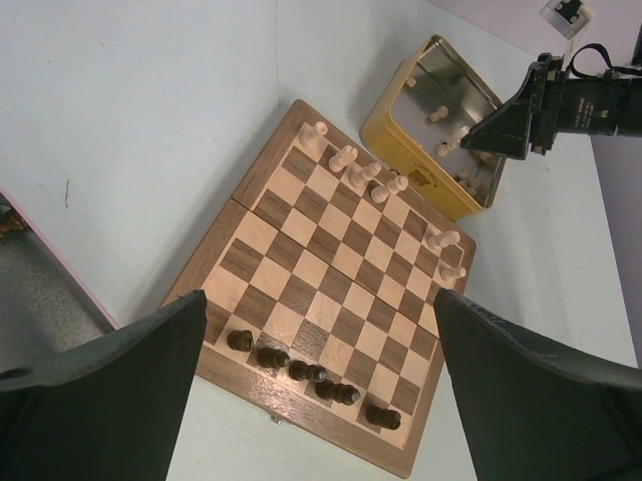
**Question:** Guess how far the point at (311,144) is from the lens. Answer in inches. No need to be exact.
**Answer:** Around 16 inches

**Question:** I'd like the distance from the camera to the point at (151,335). Answer in inches. No need to be exact.
**Answer:** Around 4 inches

**Question:** Now find how far the point at (28,91) is from the point at (311,144). Answer in inches. No need to be exact.
**Answer:** Around 10 inches

**Question:** What depth does the camera see the point at (343,113) at, in inches? No need to be exact.
**Answer:** Around 19 inches

**Question:** Can you tell how far the point at (427,340) is from the camera, in inches? No need to be exact.
**Answer:** Around 17 inches

